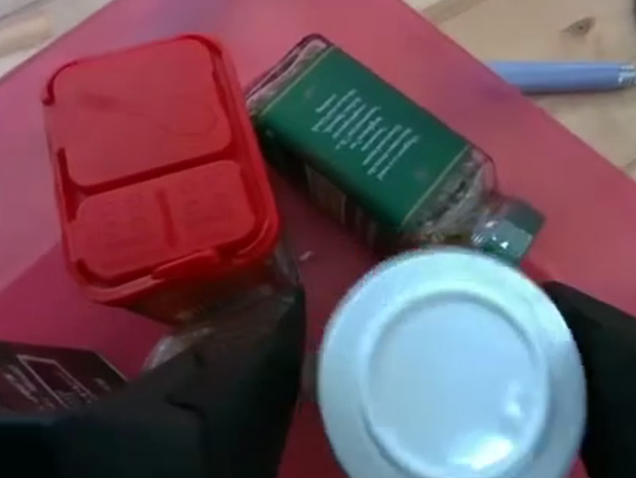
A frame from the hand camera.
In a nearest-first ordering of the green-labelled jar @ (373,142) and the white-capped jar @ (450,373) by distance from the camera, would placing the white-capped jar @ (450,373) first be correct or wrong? Correct
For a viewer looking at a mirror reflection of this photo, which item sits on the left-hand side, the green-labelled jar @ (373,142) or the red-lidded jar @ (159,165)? The green-labelled jar
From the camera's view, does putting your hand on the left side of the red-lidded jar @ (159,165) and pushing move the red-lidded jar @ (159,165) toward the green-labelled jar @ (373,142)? Yes
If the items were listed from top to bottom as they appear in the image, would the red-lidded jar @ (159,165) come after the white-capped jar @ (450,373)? No
